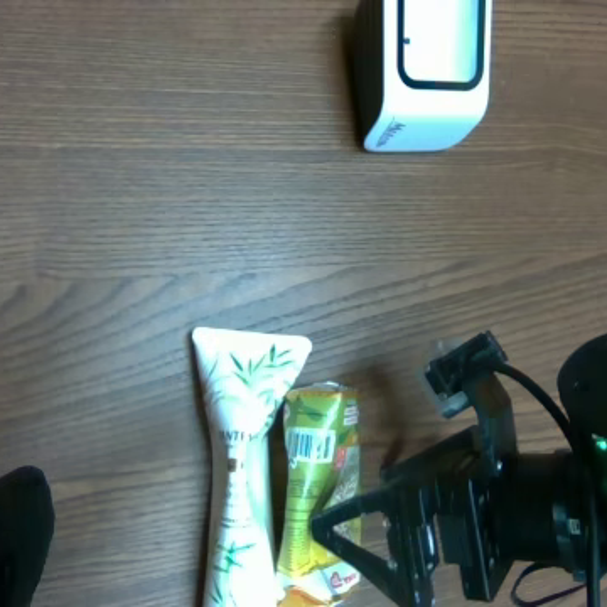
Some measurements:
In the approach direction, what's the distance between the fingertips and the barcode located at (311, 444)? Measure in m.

Around 0.195 m.

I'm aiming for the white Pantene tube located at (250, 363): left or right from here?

Left.

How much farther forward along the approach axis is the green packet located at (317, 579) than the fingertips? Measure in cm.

Around 15.8 cm.

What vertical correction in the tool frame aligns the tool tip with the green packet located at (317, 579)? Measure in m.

0.229 m down.

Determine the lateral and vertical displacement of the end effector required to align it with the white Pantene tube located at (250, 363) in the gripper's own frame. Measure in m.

0.053 m to the left and 0.121 m down.

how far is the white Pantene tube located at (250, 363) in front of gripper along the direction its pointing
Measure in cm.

Around 23.7 cm.

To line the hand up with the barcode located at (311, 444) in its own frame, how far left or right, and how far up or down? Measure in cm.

1.2 cm to the left and 15.4 cm down.

